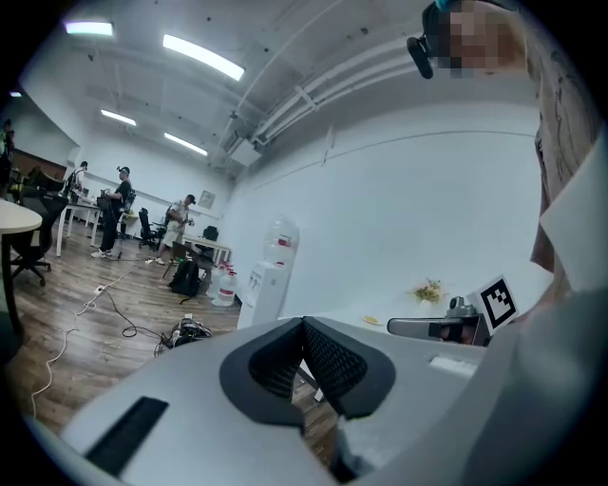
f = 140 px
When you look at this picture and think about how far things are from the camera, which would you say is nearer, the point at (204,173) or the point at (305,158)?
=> the point at (305,158)
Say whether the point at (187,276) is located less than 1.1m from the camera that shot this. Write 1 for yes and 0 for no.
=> 0
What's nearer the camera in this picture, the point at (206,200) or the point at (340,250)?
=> the point at (340,250)
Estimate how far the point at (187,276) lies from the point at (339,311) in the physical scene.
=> approximately 2.12m
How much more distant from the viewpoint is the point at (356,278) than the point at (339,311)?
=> approximately 0.17m
